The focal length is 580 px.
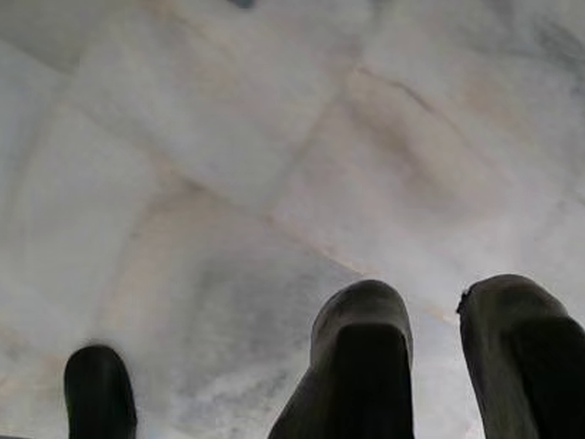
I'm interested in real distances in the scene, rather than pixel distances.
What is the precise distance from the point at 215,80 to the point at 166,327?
0.946 ft

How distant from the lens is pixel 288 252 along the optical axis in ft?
2.15

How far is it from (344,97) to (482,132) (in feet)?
0.53

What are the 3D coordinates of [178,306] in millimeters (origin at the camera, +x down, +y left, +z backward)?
(100, 129, -670)

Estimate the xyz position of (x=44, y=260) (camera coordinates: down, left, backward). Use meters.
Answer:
(0.049, 0.283, -0.691)

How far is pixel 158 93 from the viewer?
686 millimetres

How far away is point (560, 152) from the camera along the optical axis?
24.64 inches

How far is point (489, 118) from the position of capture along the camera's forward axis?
0.64 m

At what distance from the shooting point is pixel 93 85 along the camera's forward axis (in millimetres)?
697

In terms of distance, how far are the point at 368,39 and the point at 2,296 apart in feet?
1.69

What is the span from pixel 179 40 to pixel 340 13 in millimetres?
186

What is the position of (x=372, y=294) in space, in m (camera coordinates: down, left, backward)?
(0.012, -0.013, -0.093)

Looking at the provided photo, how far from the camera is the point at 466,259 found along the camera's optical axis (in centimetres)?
63.1

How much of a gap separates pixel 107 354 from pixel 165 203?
0.603 ft

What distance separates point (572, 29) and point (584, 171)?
161 mm

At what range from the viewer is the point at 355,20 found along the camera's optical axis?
2.175 ft

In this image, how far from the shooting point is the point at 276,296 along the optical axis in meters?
0.66

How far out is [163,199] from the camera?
67.4 cm
